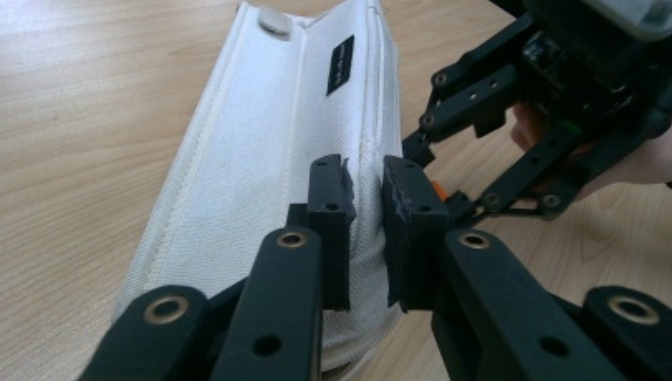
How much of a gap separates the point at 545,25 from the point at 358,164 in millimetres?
93

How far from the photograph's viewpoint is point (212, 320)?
6.4cm

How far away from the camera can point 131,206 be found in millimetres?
167

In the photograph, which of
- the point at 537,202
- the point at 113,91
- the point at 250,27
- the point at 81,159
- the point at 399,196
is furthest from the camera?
the point at 250,27

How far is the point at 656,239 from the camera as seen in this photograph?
0.901 ft

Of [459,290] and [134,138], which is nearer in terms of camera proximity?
[459,290]

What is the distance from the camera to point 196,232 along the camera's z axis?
15.4 cm

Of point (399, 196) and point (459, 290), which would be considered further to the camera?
point (399, 196)

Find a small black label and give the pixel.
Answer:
(340, 65)

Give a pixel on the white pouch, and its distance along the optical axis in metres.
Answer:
(262,159), 0.186 metres

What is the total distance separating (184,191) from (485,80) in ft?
0.49

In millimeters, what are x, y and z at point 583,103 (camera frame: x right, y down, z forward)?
(98, -35, 141)

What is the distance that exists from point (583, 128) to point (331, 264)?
0.12 m

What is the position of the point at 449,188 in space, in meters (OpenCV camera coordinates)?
(0.076, -0.002, 0.239)

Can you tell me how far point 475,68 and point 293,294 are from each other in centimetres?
15.6

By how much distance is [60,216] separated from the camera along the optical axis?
0.15 metres

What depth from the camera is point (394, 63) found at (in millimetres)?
187

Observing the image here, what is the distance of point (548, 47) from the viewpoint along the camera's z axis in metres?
0.15

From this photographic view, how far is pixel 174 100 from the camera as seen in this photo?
0.709 ft
